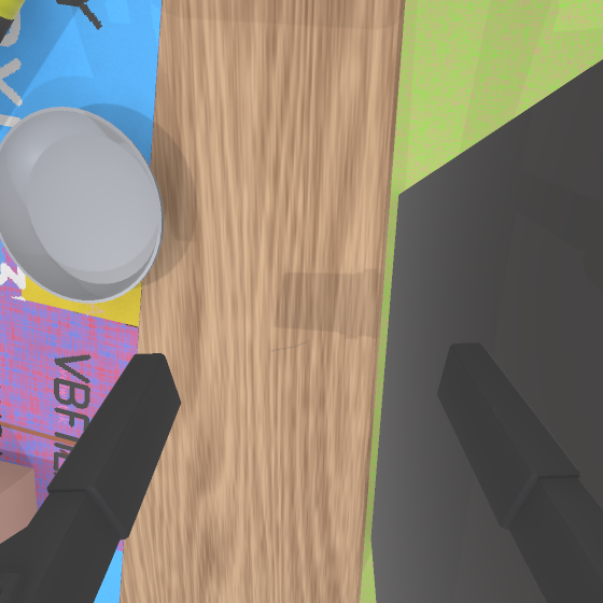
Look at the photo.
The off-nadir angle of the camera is 15 deg.
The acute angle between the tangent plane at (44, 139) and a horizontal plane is 50 deg.
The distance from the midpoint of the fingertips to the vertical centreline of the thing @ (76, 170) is 11.6 cm.
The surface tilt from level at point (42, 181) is 0 deg.
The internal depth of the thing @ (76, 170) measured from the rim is 1.0 cm.
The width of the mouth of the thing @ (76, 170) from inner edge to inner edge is 7.7 cm.
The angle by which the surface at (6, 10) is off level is 64 deg.
